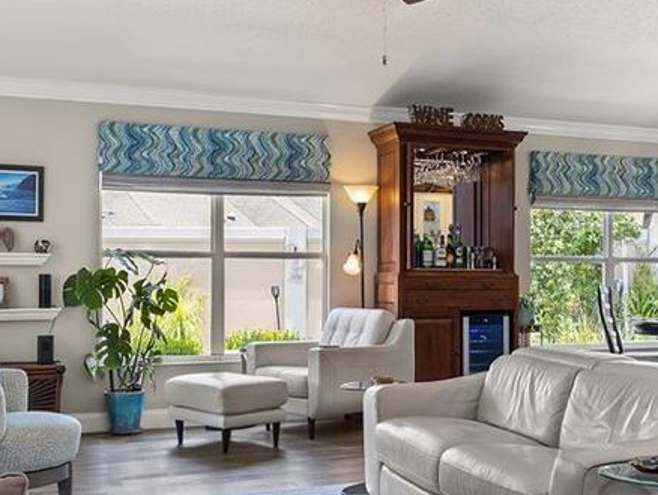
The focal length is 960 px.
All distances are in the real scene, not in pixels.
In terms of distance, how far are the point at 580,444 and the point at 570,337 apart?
4.97 meters

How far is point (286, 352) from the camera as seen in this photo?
7.20m

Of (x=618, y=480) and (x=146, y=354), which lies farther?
(x=146, y=354)

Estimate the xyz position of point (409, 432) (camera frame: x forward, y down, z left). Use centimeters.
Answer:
(416, 81, -35)

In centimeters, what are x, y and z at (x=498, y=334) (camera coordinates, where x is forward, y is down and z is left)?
(764, 71, -137)

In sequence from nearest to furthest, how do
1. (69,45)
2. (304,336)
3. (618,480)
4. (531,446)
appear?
(618,480) < (531,446) < (69,45) < (304,336)

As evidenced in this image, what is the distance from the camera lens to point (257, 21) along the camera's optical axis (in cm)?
639

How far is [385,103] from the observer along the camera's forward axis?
7.68 meters

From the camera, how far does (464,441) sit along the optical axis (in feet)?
12.6

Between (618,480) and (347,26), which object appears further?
(347,26)

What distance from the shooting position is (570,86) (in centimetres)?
764

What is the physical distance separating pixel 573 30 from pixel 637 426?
4.02 m

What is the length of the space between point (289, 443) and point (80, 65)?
2.93 metres

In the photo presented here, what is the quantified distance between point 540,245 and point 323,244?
81.7 inches

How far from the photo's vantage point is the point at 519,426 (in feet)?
13.7

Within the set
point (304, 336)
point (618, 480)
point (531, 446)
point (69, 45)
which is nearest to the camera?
point (618, 480)

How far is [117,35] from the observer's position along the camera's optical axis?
21.1 feet

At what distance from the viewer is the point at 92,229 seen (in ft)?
23.2

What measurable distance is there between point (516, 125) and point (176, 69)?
2.95 metres

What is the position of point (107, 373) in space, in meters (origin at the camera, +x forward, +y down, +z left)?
(7.00, 0.90, 1.55)

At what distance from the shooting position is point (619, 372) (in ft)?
12.3

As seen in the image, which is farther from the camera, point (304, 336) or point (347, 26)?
point (304, 336)

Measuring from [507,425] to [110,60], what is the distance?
3.96m
